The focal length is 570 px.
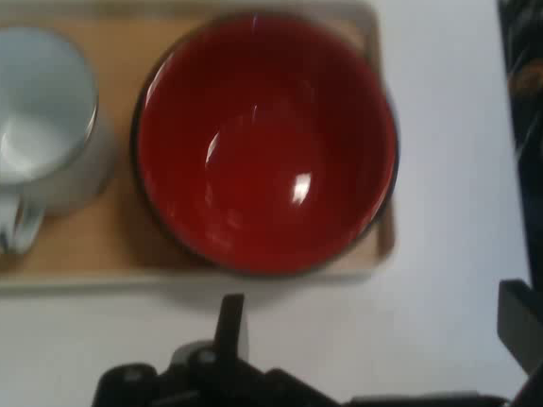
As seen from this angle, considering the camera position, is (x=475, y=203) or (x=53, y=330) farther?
(x=475, y=203)

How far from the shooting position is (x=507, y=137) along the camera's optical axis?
1.335 feet

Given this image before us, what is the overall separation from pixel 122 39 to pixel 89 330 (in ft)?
0.647

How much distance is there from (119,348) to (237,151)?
142 mm

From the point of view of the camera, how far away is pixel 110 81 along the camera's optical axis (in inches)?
15.26

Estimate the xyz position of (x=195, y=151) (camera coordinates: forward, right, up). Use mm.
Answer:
(357, -48, 33)

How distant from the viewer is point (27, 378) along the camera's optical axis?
0.337 meters

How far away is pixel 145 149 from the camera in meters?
0.318

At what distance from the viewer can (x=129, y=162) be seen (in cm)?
37.4

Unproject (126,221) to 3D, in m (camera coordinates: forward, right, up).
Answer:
(0.364, -0.093, -0.011)

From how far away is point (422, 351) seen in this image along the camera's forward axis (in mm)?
363

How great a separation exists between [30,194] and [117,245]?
2.67 inches

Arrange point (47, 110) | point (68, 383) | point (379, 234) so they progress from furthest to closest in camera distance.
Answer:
point (379, 234) > point (68, 383) > point (47, 110)

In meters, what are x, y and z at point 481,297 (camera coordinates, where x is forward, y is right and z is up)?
(0.376, 0.136, -0.062)

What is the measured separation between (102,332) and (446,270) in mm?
222

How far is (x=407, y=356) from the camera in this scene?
1.185ft

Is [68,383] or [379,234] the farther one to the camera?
[379,234]

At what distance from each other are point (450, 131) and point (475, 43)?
0.073 meters

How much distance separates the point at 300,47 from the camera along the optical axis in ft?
1.129

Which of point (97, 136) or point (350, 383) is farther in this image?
point (350, 383)

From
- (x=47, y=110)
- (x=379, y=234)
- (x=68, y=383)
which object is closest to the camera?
(x=47, y=110)

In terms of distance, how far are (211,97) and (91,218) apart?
108 mm

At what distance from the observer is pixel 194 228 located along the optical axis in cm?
32.6
